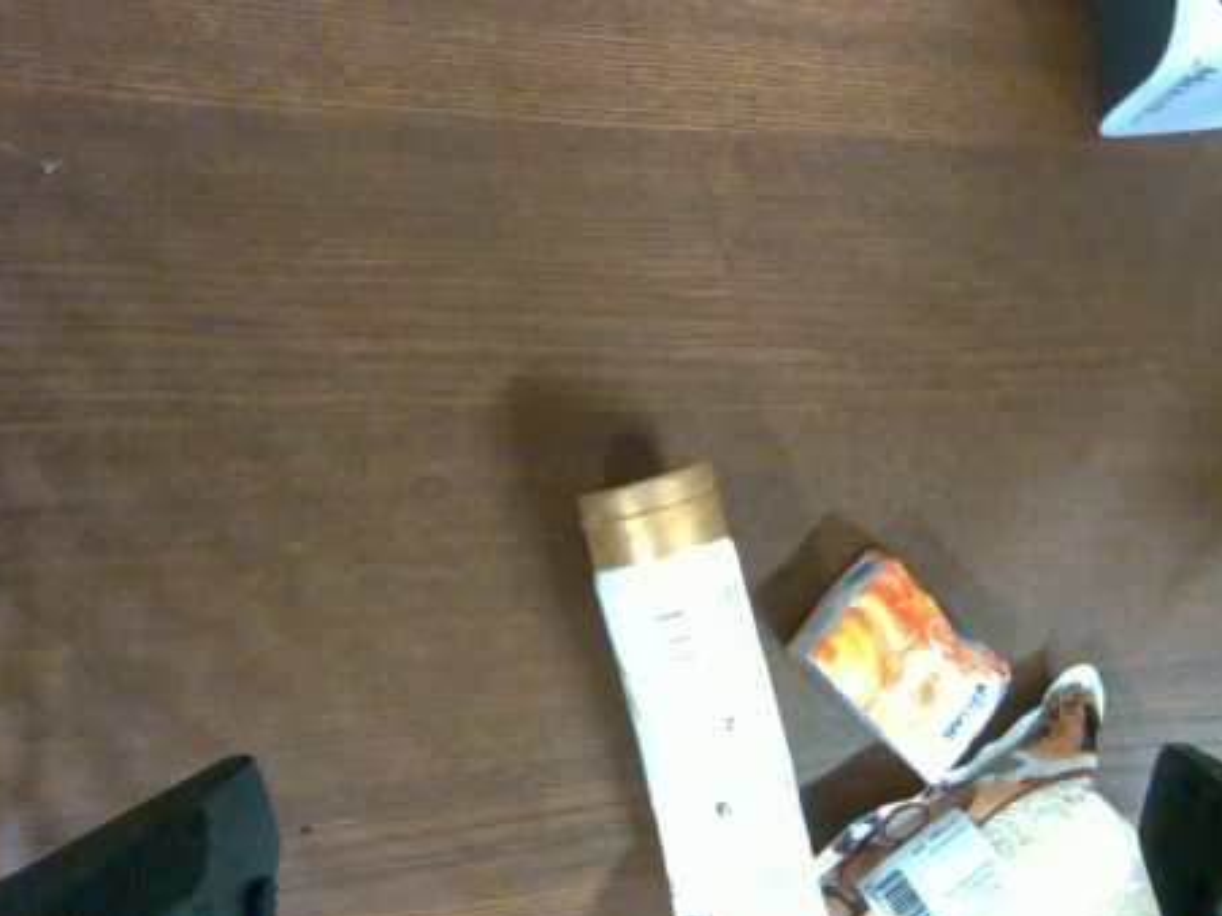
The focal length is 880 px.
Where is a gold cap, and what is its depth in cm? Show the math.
Location: (648, 518)
Opposite edges: (589, 536), (719, 500)
Span in the image = sqrt((719 - 589)^2 + (536 - 500)^2) = 135 px
Real span: about 4.4 cm
Depth = focal length * real span / span in the image = 880 * 4.4 / 135 = 28.7 cm
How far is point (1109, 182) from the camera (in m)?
0.372
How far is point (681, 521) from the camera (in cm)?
28.8
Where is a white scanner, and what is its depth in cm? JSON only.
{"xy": [1209, 63], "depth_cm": 31.7}
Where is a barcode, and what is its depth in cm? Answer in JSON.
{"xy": [903, 898], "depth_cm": 31.9}
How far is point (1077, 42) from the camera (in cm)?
36.7
